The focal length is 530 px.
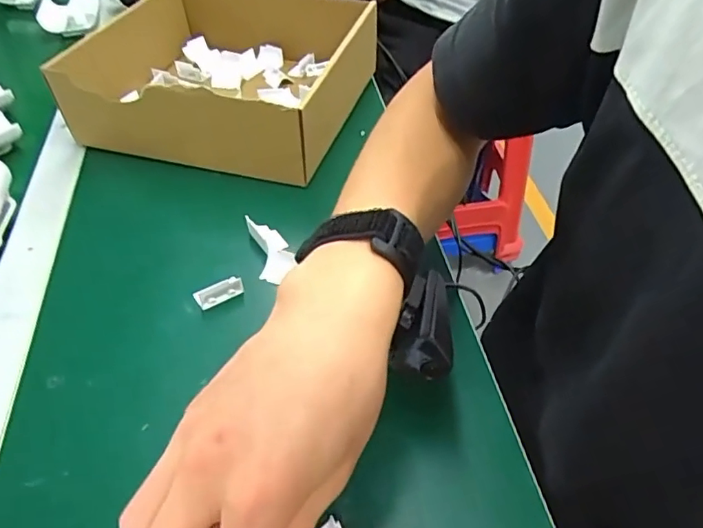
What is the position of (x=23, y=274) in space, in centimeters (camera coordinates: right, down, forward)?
(-24.5, 1.0, 40.1)

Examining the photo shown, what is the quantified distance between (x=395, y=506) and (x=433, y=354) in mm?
101

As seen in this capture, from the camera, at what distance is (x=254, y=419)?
0.198 meters

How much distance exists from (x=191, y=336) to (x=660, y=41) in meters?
0.306

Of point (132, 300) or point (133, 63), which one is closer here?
point (132, 300)

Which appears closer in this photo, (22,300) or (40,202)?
(22,300)

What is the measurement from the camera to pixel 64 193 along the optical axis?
1.523 feet

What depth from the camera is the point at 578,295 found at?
0.276 meters

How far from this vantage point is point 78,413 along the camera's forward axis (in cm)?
31.9

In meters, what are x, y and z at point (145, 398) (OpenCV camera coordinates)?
(-0.129, 0.085, 0.328)

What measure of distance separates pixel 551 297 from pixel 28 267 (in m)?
0.376

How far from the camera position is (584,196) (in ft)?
0.858

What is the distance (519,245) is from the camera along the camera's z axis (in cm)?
133.4

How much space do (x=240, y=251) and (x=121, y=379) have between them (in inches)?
5.25

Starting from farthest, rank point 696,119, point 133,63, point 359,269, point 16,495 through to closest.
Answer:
point 133,63, point 16,495, point 359,269, point 696,119

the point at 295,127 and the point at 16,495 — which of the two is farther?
the point at 295,127

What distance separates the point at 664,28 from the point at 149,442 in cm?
31.8

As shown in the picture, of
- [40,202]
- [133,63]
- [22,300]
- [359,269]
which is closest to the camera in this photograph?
[359,269]

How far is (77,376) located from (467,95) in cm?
29.5

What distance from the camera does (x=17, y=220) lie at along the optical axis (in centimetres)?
43.6

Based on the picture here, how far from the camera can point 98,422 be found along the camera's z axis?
1.032ft

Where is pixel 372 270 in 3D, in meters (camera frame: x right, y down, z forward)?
(0.010, 0.004, 0.248)

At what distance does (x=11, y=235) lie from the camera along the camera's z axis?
42.6 centimetres
